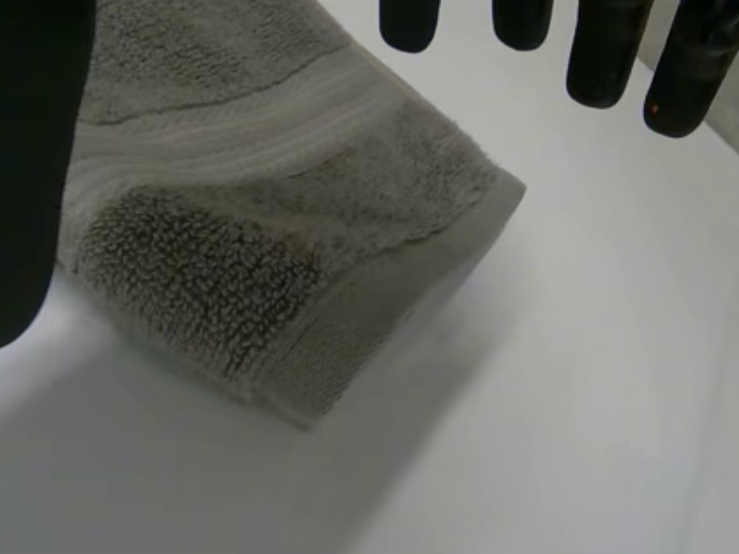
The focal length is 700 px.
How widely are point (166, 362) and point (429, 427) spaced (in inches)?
3.23

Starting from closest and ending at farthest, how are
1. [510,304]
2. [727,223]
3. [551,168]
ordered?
[510,304], [551,168], [727,223]

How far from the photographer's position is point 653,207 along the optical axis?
0.42m

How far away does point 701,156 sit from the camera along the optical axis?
1.770ft

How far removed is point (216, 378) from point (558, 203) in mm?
228

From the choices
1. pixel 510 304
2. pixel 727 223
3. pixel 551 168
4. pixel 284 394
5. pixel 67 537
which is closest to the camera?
pixel 67 537

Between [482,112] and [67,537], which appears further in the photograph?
[482,112]

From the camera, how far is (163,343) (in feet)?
0.59

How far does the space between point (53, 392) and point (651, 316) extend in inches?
10.80

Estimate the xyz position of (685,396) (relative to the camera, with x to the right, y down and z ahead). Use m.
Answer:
(0.144, 0.054, 0.311)

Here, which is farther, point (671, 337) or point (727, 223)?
point (727, 223)

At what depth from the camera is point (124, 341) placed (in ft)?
0.58

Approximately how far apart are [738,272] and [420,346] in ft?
0.98

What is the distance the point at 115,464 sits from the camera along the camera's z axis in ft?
0.52

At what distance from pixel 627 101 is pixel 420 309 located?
1.178ft

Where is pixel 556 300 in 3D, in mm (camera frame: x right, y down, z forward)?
(80, 10, 297)

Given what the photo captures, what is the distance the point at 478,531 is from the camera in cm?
20.1

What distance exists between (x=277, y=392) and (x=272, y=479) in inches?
0.90

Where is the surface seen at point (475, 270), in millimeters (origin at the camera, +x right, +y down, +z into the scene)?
(42, -2, 276)

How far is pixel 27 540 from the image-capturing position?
0.14 meters

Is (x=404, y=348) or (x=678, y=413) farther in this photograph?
(x=678, y=413)

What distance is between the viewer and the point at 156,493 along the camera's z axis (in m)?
0.16

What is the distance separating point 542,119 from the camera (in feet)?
1.35
